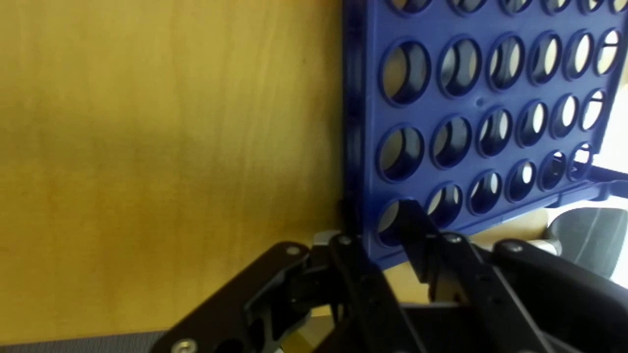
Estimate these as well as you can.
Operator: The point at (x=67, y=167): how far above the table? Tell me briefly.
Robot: It's 0 mm up.
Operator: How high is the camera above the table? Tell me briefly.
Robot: It's 122 mm up.
